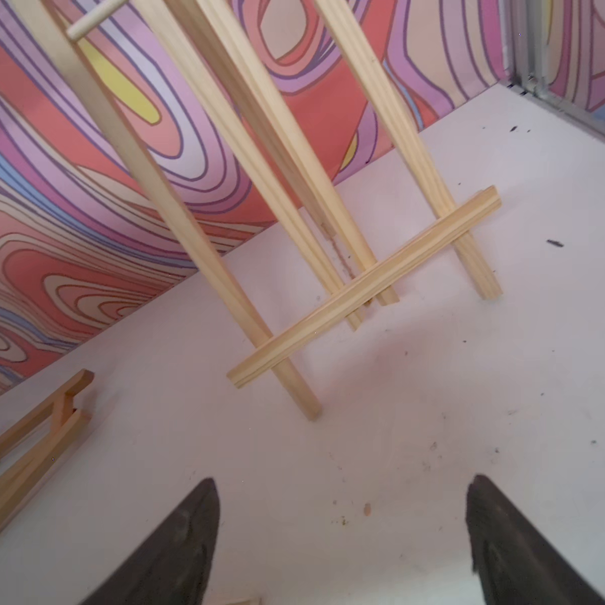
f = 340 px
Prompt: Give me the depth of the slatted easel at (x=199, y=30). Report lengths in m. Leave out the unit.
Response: 0.201

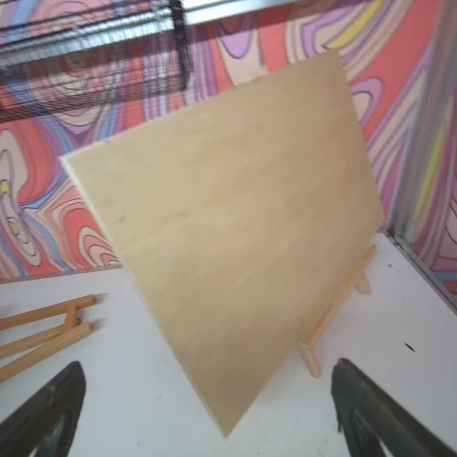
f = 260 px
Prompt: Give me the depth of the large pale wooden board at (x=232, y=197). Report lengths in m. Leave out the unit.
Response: 0.279

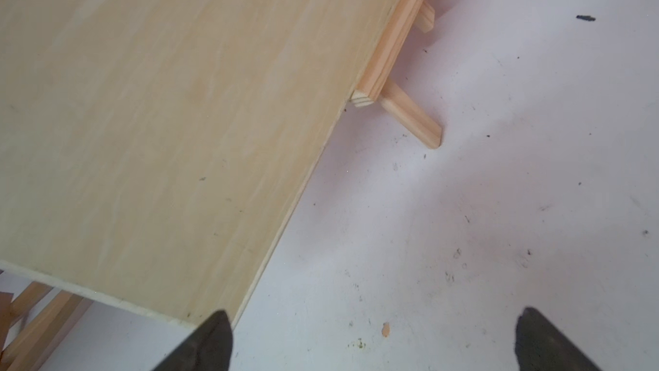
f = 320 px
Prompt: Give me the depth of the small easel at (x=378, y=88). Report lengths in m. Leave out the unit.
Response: 0.210

